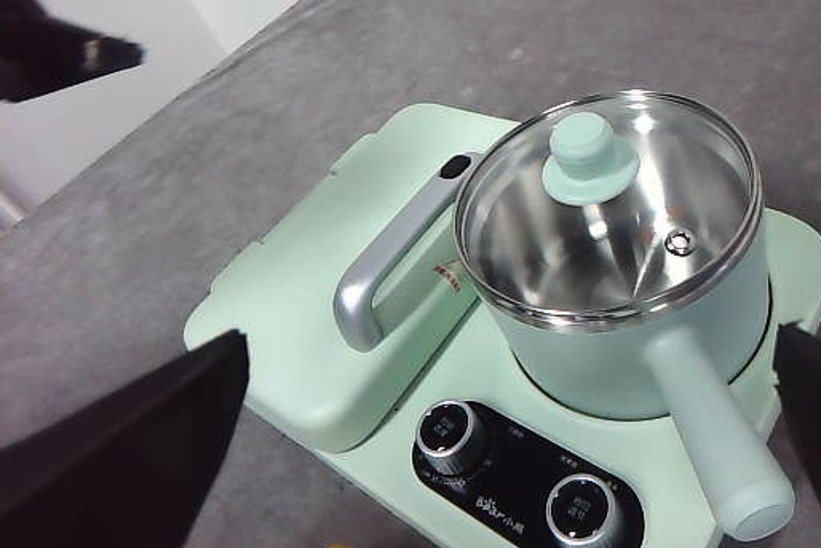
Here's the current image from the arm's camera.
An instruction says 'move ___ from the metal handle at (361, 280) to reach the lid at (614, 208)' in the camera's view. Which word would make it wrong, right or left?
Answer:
left
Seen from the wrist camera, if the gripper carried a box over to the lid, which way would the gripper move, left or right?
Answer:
right
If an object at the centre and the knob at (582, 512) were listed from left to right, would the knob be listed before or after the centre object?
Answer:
after
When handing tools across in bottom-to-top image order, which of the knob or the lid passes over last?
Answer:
the lid
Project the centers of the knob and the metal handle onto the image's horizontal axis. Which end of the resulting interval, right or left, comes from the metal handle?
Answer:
left
